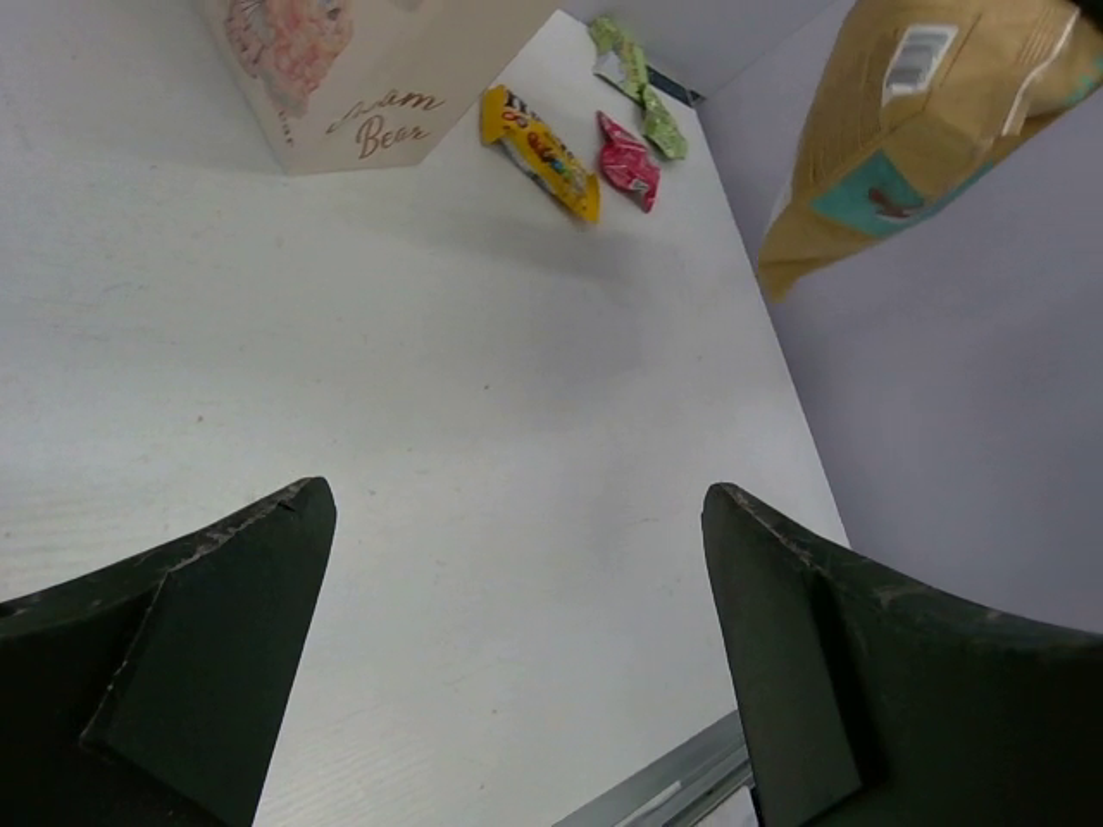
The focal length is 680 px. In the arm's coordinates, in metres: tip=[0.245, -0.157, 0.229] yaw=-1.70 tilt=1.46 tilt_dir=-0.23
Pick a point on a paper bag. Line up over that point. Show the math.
Paper bag: pixel (345, 69)
Spot straight below the gripper: (185, 645)
Gap right in the image ~ -0.024 m (as if seen from straight overhead; perspective puts the point's pixel right of the landing spot)
Gap up in the image ~ 0.272 m
Image right, in the arm's axes = (cos(yaw), sin(yaw)) = (cos(-1.70), sin(-1.70)) = (-0.129, -0.992)
Image up, in the arm's axes = (-sin(yaw), cos(yaw)) = (0.992, -0.129)
Move = gap right * image right + gap up * image up = -0.024 * (-0.129, -0.992) + 0.272 * (0.992, -0.129) = (0.273, -0.011) m
Target = tip + move = (0.245, -0.157) + (0.273, -0.011) = (0.518, -0.168) m
Distance to move = sqrt(0.273**2 + (-0.011)**2) = 0.273 m
Lined up before moving (within 0.02 m)? 0.273 >= 0.02, so no
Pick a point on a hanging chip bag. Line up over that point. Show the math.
Hanging chip bag: pixel (914, 121)
Spot straight below the gripper: (185, 645)
Gap right in the image ~ 0.186 m
Gap up in the image ~ 0.234 m
Image right, in the arm's axes = (cos(yaw), sin(yaw)) = (cos(-1.70), sin(-1.70)) = (-0.129, -0.992)
Image up, in the arm's axes = (-sin(yaw), cos(yaw)) = (0.992, -0.129)
Move = gap right * image right + gap up * image up = 0.186 * (-0.129, -0.992) + 0.234 * (0.992, -0.129) = (0.208, -0.215) m
Target = tip + move = (0.245, -0.157) + (0.208, -0.215) = (0.453, -0.372) m
Distance to move = sqrt(0.208**2 + (-0.215)**2) = 0.299 m
Lined up before moving (within 0.02 m)? 0.299 >= 0.02, so no
